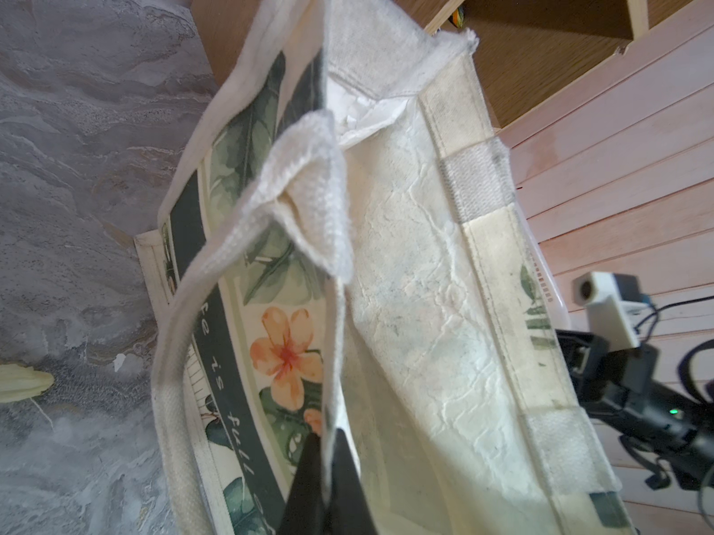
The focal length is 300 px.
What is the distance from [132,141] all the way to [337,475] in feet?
1.092

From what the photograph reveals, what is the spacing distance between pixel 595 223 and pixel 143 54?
73.3 centimetres

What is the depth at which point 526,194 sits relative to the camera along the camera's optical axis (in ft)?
2.158

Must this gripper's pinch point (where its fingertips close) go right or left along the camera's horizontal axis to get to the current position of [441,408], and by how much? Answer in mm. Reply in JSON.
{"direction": "right", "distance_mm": 67}

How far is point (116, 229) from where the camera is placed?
0.784 ft

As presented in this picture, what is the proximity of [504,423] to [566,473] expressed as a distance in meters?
0.043

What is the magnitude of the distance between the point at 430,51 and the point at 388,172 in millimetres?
72

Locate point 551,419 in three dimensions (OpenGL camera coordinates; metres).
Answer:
(0.123, -0.092, -0.206)

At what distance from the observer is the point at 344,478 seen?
0.234ft

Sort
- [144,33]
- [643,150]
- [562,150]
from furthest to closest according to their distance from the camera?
[562,150] → [643,150] → [144,33]

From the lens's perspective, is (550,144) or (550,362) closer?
(550,362)

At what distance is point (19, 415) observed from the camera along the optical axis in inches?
6.71

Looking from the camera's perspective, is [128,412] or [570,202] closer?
[128,412]

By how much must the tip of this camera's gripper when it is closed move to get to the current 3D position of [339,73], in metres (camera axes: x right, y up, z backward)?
(0.004, 0.124, -0.026)

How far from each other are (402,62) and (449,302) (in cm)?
13.9

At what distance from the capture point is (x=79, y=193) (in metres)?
0.229

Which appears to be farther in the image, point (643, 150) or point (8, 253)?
point (643, 150)

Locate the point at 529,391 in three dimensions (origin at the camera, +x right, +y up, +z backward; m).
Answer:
(0.111, -0.076, -0.209)

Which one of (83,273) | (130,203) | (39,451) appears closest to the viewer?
(39,451)

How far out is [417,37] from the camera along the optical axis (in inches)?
5.06

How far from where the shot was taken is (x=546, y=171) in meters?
0.630

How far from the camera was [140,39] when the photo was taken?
0.308 meters

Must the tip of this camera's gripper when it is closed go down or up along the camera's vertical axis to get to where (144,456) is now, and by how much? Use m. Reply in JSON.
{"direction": "down", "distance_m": 0.081}

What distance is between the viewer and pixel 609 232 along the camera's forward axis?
0.588m

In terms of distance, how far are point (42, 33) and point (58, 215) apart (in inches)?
6.66

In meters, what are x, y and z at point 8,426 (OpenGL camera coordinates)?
(-0.225, -0.096, -0.166)

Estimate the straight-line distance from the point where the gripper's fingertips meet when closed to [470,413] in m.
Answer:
0.149
